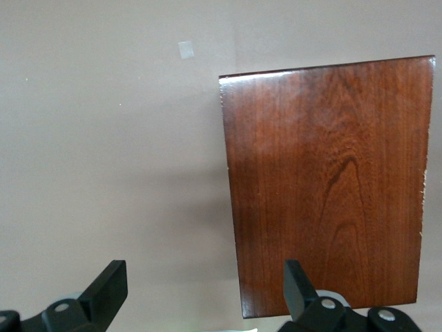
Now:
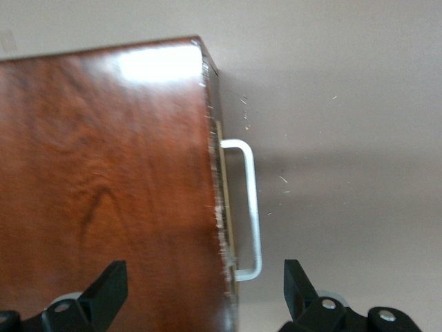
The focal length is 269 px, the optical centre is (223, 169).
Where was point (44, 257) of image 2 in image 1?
[295, 209]
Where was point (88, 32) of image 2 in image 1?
[254, 43]
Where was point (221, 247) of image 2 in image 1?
[423, 199]
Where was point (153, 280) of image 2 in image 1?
[370, 224]
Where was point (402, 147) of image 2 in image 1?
out of view
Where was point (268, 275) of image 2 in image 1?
hidden
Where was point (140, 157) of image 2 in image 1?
[380, 135]
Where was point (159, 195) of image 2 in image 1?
[388, 162]
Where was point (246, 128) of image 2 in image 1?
hidden
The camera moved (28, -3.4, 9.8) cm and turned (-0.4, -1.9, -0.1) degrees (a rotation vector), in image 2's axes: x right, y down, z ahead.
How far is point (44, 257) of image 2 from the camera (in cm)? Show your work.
Same point in image 1: (295, 209)
Lens distortion: small
With the camera's turn undone = (295, 209) rotated by (0.4, 1.9, 0.1) degrees = (305, 208)
Disparity in x = 305 - 44 = 261 px
Pixels from centre = 305 - 223 = 82 px
Depth = (focal length * move right - pixels from centre * move ahead) / disparity = (269 * 28 - 82 * 9.8) / 261 = (7532 - 803.6) / 261 = 6728.4 / 261 = 25.8 cm
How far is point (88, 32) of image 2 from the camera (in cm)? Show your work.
Same point in image 1: (254, 43)
Lens distortion: small
With the camera's turn undone = (254, 43) rotated by (0.4, 1.9, 0.1) degrees = (263, 40)
Disparity in x = 263 - 88 = 175 px
Pixels from centre = 263 - 223 = 40 px
Depth = (focal length * move right - pixels from centre * move ahead) / disparity = (269 * 28 - 40 * 9.8) / 175 = (7532 - 392) / 175 = 7140 / 175 = 40.8 cm
